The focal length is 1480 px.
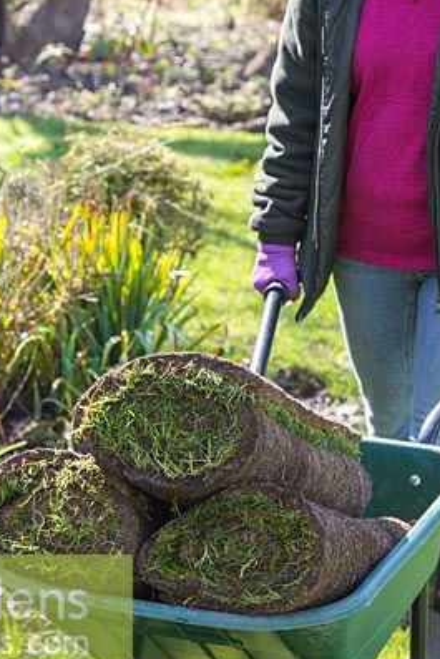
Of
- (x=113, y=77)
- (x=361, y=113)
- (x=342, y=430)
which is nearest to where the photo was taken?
(x=342, y=430)

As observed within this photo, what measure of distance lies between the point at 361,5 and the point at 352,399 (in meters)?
2.41

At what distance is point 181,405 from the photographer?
2.22 m

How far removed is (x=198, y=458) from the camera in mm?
2203

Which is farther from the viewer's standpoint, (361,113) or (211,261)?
(211,261)

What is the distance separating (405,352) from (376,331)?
9cm

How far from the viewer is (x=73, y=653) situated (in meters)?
3.45

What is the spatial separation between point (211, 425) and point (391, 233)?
997mm

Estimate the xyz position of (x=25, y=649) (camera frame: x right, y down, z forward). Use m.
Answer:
(-0.45, 0.75, 3.47)

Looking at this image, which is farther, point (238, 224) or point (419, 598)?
point (238, 224)

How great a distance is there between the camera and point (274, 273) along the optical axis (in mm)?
3124

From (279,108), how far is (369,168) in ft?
0.86

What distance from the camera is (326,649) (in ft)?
6.94

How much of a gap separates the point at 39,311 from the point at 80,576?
7.35 ft

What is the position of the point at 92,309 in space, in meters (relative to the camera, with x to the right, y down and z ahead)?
(-0.38, -0.06, 4.45)

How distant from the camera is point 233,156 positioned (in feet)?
27.6

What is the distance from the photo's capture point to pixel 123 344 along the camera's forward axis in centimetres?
439

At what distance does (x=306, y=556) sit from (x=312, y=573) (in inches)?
1.1

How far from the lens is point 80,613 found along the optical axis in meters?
2.20

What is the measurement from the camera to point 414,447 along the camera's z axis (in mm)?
2765

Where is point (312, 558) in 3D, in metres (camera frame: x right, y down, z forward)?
(0.13, 0.33, 2.12)

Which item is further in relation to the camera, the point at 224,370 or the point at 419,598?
the point at 419,598

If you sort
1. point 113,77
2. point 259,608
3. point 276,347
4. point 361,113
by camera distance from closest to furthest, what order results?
point 259,608
point 361,113
point 276,347
point 113,77
